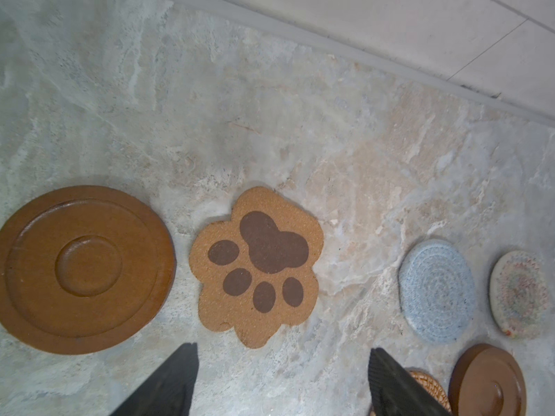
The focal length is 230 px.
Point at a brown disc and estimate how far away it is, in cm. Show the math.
Location: (80, 267)
Endpoints: (42, 195), (116, 343)
Span in pixels = √((116 - 42)² + (343 - 195)²) = 165 px
True span ≈ 10.8 cm
Depth = focal length · true span / span in pixels = 230 · 10.8 / 165 = 15.1 cm
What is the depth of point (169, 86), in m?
0.198
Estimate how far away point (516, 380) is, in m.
0.275
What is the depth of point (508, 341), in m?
0.299
